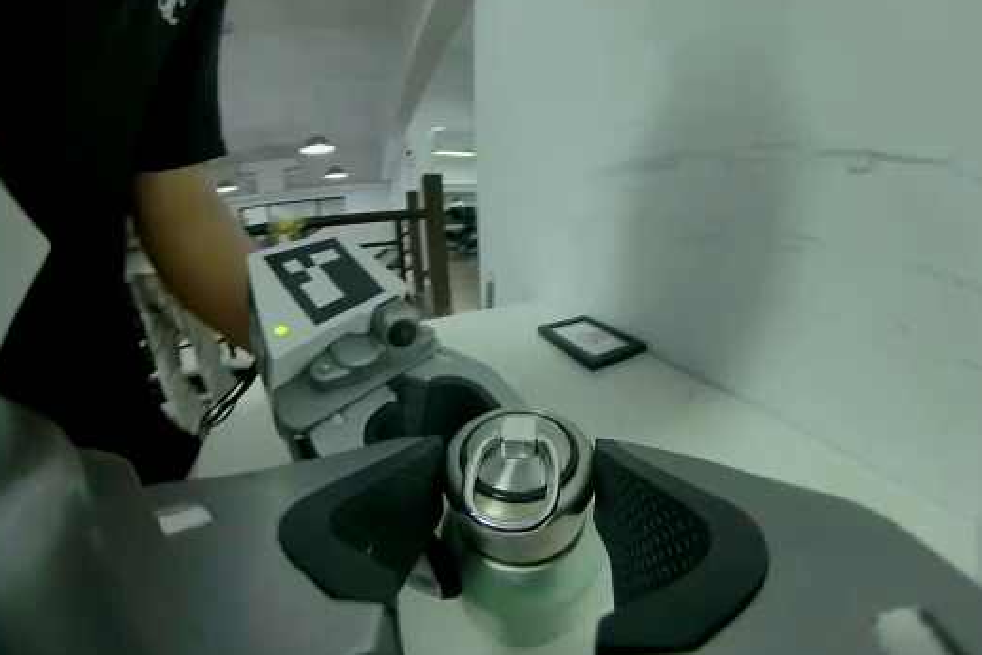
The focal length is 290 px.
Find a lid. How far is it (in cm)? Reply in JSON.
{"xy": [511, 473], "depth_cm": 7.9}
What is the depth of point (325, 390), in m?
0.126
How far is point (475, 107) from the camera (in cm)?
85.5
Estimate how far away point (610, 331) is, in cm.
46.8
